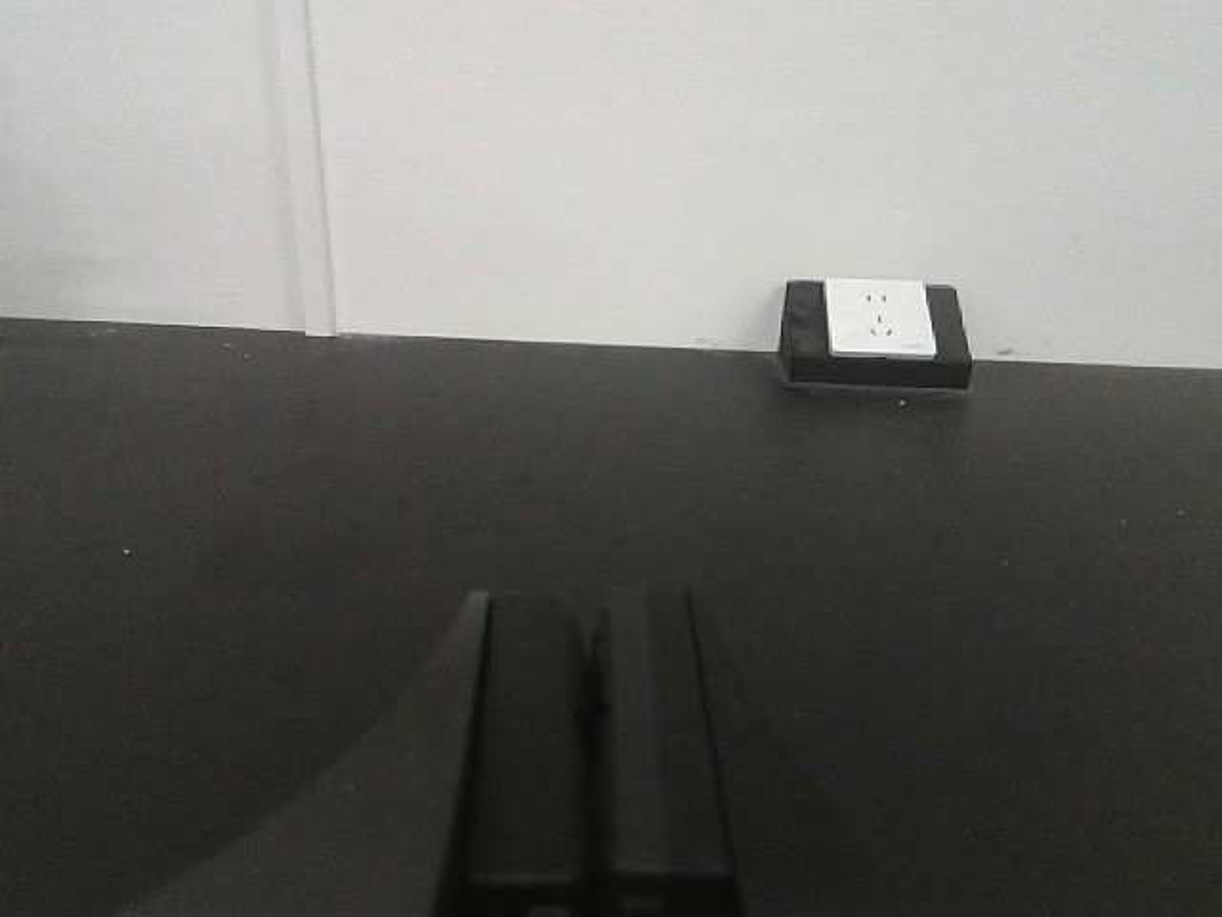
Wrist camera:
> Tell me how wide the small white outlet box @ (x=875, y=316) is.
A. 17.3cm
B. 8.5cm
B.
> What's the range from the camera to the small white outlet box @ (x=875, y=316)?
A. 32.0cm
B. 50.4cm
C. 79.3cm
C.
